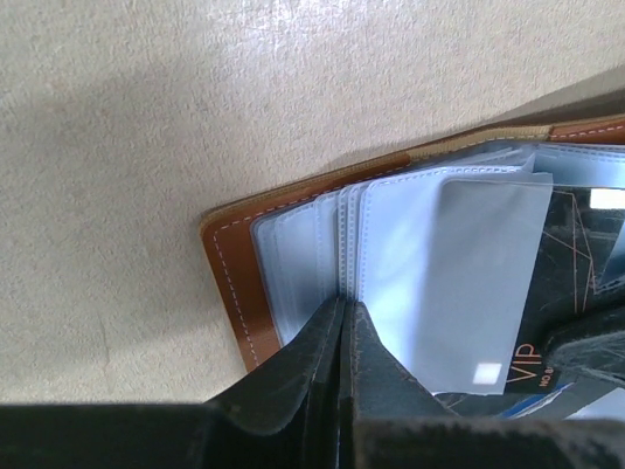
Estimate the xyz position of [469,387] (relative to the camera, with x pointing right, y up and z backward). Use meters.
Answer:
(0.056, -0.054, -0.173)

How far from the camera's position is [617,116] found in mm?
143

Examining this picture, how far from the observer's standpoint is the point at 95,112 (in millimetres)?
100

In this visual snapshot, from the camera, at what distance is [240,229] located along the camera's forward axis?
0.126 metres

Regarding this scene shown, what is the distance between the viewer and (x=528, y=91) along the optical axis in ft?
0.448

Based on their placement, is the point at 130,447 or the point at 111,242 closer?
the point at 130,447

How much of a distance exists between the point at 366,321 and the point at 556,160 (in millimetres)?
67

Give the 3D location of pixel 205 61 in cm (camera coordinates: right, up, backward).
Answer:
(-2.1, 3.4, -10.1)

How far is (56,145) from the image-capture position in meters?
0.101

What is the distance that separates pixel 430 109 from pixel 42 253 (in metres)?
0.097

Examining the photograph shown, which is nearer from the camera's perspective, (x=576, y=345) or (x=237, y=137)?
(x=237, y=137)

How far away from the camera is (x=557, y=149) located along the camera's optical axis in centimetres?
12.8

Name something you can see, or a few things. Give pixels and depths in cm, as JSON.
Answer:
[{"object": "black card", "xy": [569, 263], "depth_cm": 14.6}, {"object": "small brown leather card holder", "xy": [231, 257], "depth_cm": 12.9}]

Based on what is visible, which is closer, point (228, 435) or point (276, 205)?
point (228, 435)

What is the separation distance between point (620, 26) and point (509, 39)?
0.134 feet

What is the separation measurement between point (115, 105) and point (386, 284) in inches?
3.29

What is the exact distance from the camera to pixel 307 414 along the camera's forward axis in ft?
0.230

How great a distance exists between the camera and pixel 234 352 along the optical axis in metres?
0.159
